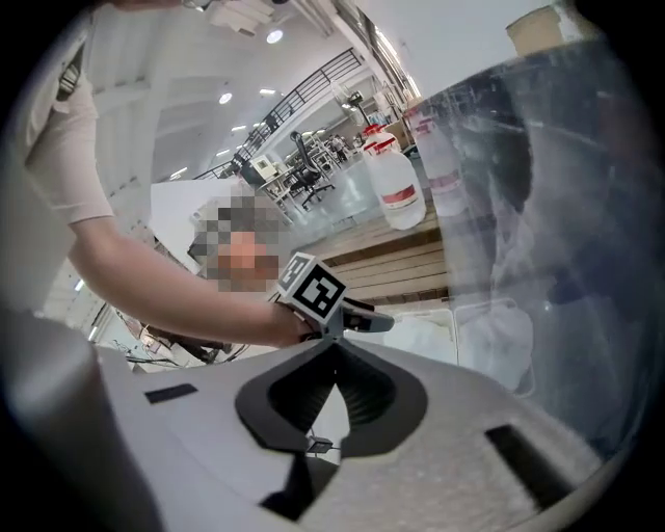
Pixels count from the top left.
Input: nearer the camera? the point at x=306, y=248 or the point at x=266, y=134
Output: point at x=306, y=248
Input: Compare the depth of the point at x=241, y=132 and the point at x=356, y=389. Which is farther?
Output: point at x=241, y=132
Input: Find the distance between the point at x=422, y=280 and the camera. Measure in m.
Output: 0.76
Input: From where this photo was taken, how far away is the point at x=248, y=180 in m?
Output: 2.29
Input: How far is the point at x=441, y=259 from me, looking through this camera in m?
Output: 0.77
